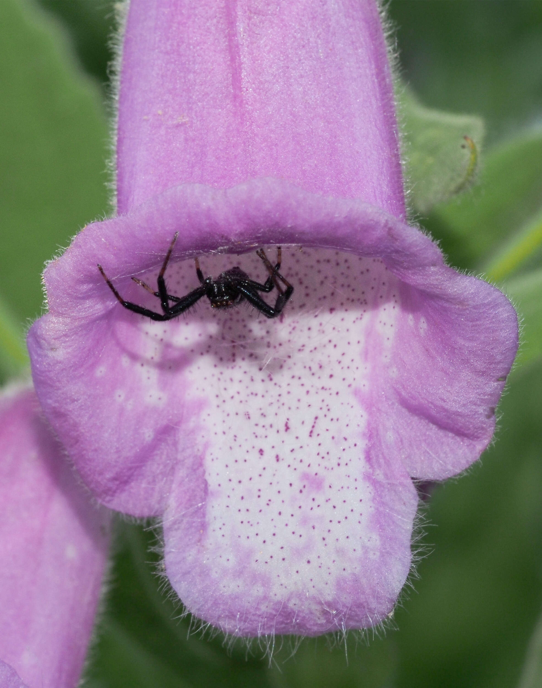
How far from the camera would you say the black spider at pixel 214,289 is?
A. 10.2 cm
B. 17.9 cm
A

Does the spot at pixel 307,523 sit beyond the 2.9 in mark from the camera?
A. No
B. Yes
B

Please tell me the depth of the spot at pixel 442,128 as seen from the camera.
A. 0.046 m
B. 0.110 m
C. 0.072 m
B

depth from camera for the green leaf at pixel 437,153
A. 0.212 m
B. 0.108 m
B

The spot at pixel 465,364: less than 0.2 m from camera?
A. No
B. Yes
B

